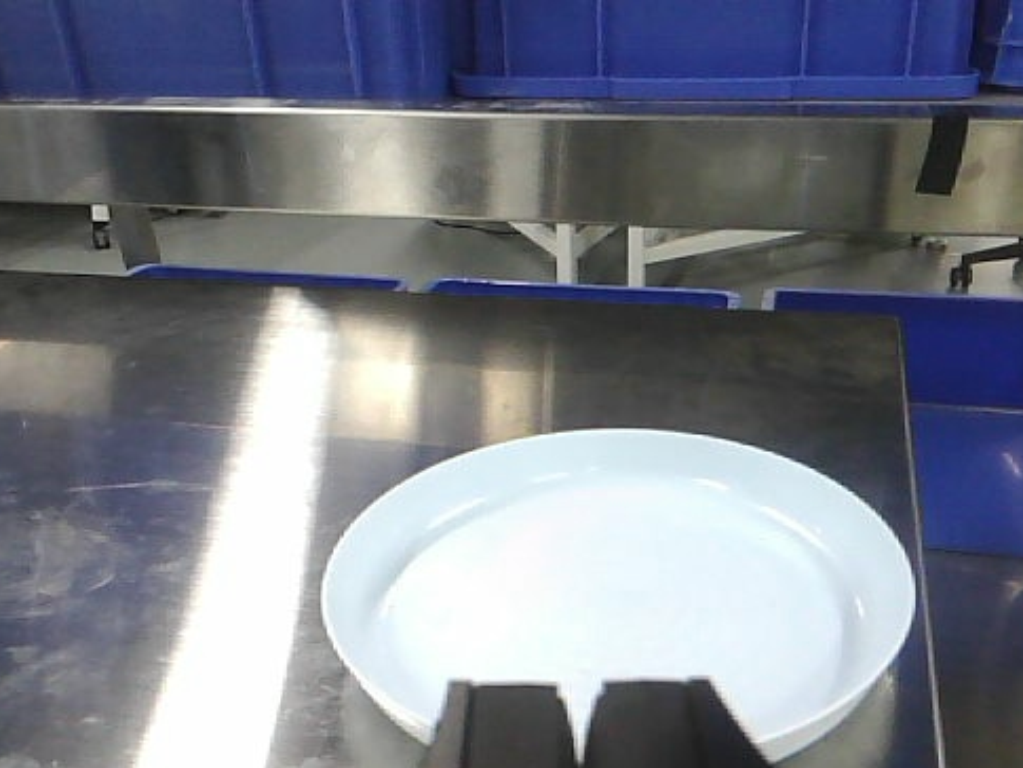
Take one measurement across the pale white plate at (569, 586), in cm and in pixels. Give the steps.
Actual span ≈ 18.1 cm
Edge pixels: (326, 573), (911, 605)
Apparent span = √((911 − 326)² + (605 − 573)²) = 586 px
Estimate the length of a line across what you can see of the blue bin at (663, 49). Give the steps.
Actual span ≈ 32.9 cm
Edge pixels: (475, 49), (969, 49)
Apparent span = 969 − 475 = 494 px
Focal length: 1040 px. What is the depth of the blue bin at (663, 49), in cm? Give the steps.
Depth = focal length × actual span / apparent span = 1040 × 32.9 / 494 = 69.3 cm
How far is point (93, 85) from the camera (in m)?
0.698
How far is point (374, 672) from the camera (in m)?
0.305
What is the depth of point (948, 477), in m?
0.931
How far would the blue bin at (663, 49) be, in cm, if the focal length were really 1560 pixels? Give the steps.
Depth = focal length × actual span / apparent span = 1560 × 32.9 / 494 = 103.9 cm
